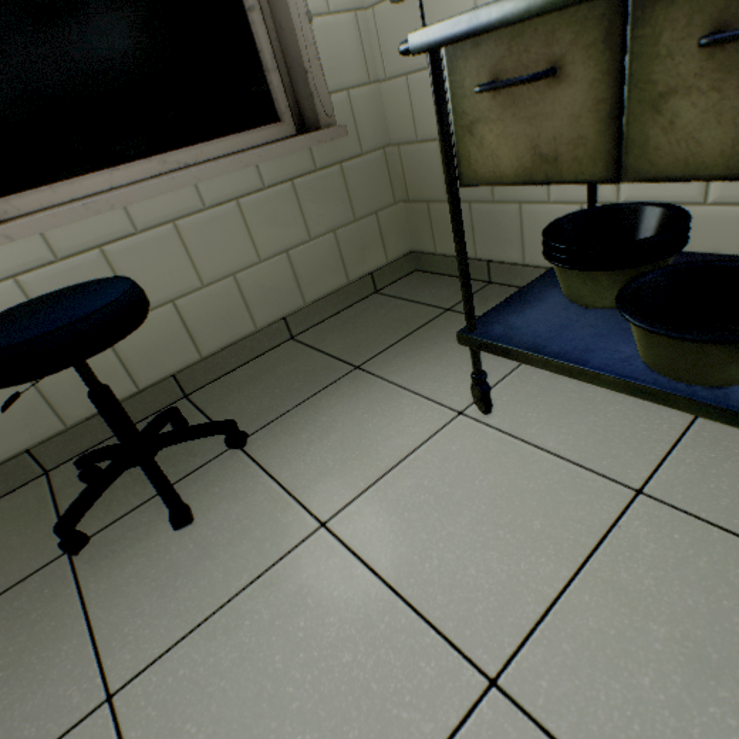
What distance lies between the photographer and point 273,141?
1887 millimetres

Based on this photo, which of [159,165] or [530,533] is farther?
[159,165]

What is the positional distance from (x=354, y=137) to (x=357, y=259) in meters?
0.51

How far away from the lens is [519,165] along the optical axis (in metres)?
0.83

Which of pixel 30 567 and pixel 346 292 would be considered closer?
pixel 30 567

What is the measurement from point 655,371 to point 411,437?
636mm

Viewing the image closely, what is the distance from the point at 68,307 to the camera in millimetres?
1041

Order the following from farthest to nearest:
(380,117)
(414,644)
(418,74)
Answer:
(380,117), (418,74), (414,644)

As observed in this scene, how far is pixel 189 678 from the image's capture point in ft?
2.80

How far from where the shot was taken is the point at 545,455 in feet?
3.58

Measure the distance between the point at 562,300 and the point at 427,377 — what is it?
1.66 ft

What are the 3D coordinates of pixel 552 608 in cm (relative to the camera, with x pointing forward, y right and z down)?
(79, 33, 43)

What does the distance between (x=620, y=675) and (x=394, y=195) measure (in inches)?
79.5

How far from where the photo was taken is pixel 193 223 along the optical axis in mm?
1681

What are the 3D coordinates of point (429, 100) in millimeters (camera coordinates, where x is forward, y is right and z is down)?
(1828, 245, -1075)

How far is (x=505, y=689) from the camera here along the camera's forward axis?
0.70 meters

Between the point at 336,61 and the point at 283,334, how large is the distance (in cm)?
111

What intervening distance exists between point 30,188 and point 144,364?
636 mm

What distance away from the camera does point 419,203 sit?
215 centimetres

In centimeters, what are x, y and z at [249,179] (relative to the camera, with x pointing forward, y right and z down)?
(176, -45, -72)

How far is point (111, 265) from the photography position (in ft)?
5.11

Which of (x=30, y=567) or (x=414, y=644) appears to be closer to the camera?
(x=414, y=644)

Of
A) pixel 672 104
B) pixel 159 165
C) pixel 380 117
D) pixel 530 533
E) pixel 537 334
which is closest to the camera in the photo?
pixel 672 104
